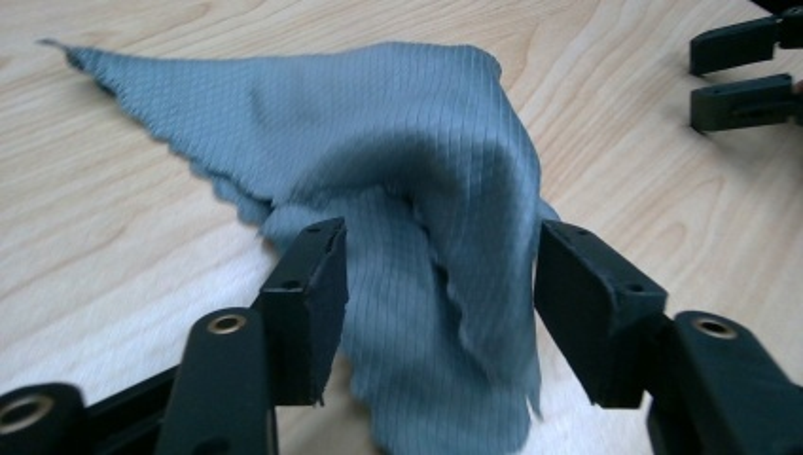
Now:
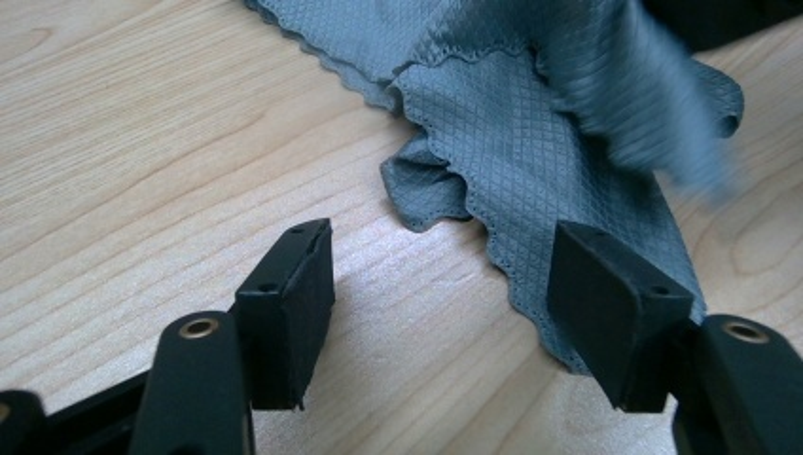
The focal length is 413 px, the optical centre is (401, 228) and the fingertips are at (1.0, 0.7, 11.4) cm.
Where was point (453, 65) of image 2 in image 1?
[336, 203]
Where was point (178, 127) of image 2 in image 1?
[17, 248]
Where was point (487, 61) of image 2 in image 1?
[369, 192]
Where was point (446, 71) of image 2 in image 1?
[328, 210]
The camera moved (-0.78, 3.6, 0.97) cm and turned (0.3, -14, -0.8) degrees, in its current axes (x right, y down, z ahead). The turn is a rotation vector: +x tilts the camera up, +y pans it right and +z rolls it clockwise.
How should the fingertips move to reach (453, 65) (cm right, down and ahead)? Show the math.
Same point in image 1: (336, 203)
Lens distortion: small
Without the rotation = (336, 203) rotated by (-0.3, 14, 0.8) degrees = (438, 205)
Parallax in y = 205 - 65 = 140 px
Pixels from centre = 205 - 228 = -23 px
Depth = (focal length · move down - pixels from centre · move ahead) / parallax = (413 · 3.6 - (-23) · 0.97) / 140 = (1486.8 - (-22.31)) / 140 = 1509.11 / 140 = 10.8 cm
Right of the camera = (x - centre x) · depth / focal length = (453 - 401) · 10.8 / 413 = 1.4 cm
Down from the camera = (y - centre y) · depth / focal length = (65 - 228) · 10.8 / 413 = -4.3 cm
From the fingertips = (right, down, depth) - fingertips = (1.4, -4.3, 10.8) - (1.0, 0.7, 11.4) = (0.4, -5.0, -0.6) cm
Is that point where the fingertips would close? no
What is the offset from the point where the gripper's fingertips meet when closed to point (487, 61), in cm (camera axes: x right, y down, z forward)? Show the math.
Same point in image 1: (369, 192)
Lens distortion: small
Without the rotation = (369, 192) rotated by (-0.3, 14, 0.8) degrees = (471, 194)
Parallax in y = 194 - 61 = 133 px
Pixels from centre = 194 - 228 = -34 px
Depth = (focal length · move down - pixels from centre · move ahead) / parallax = (413 · 3.6 - (-34) · 0.97) / 133 = (1486.8 - (-32.98)) / 133 = 1519.78 / 133 = 11.4 cm
Right of the camera = (x - centre x) · depth / focal length = (487 - 401) · 11.4 / 413 = 2.4 cm
Down from the camera = (y - centre y) · depth / focal length = (61 - 228) · 11.4 / 413 = -4.6 cm
From the fingertips = (right, down, depth) - fingertips = (2.4, -4.6, 11.4) - (1.0, 0.7, 11.4) = (1.4, -5.3, 0.0) cm
Is that point where the fingertips would close? no
